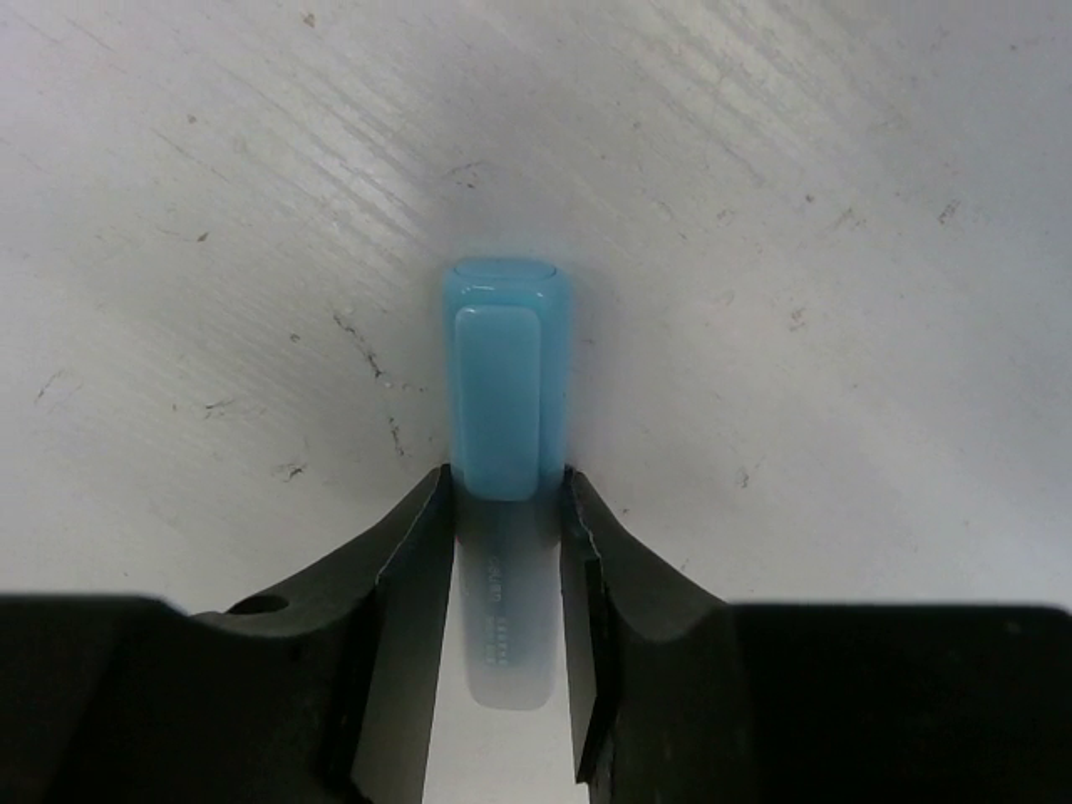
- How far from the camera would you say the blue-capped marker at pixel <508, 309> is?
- 0.114 metres.
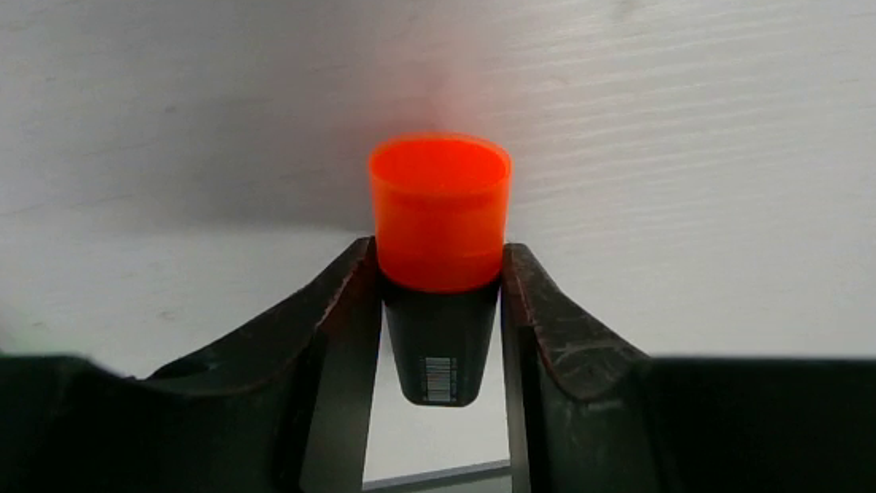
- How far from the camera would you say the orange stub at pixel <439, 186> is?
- 0.119 metres.
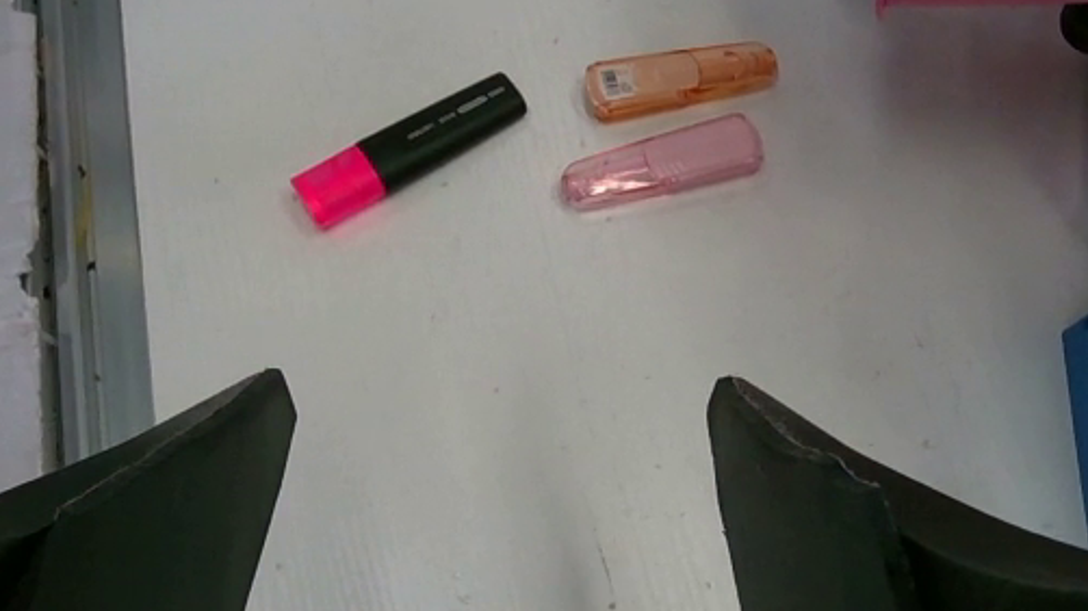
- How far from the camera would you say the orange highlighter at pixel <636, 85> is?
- 0.366 metres.
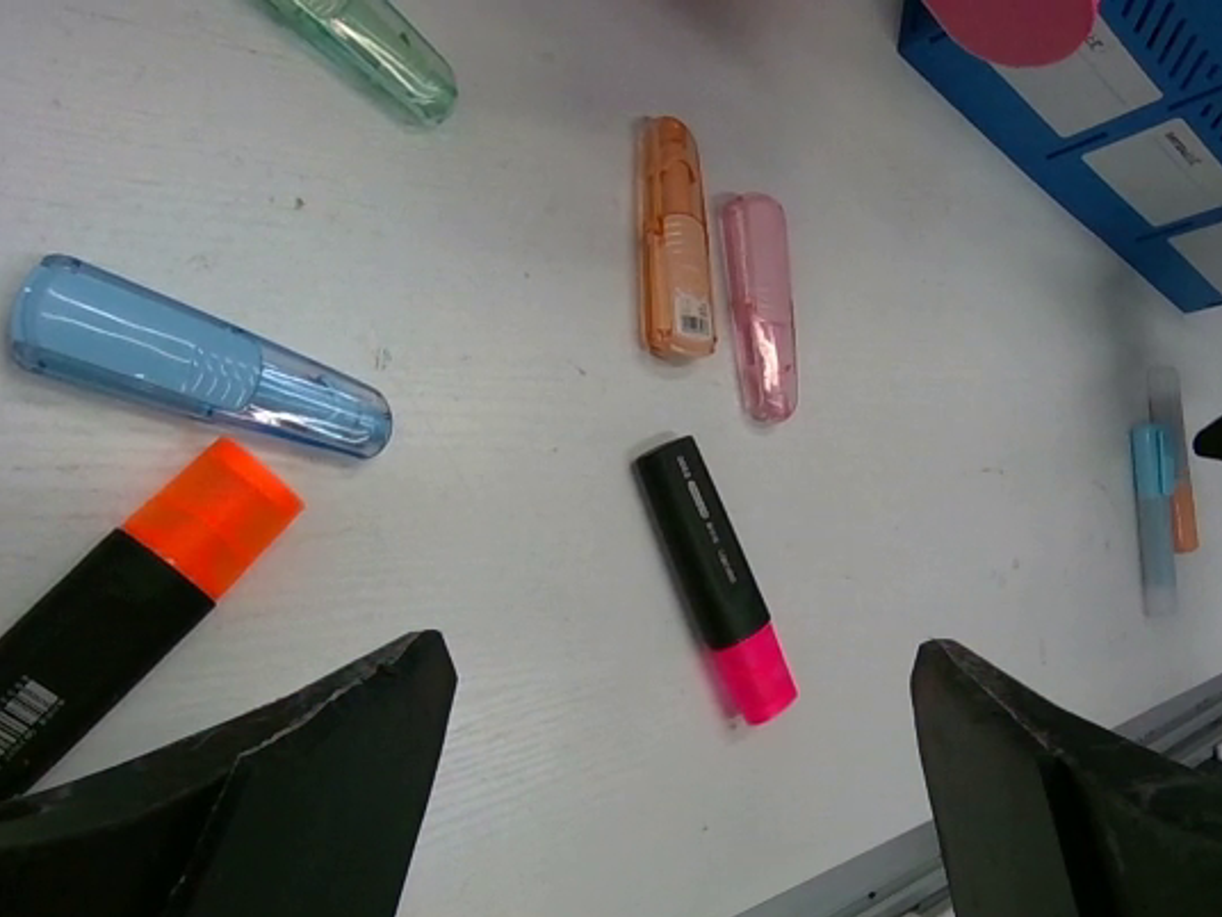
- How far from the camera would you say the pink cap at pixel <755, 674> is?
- 0.319 metres.
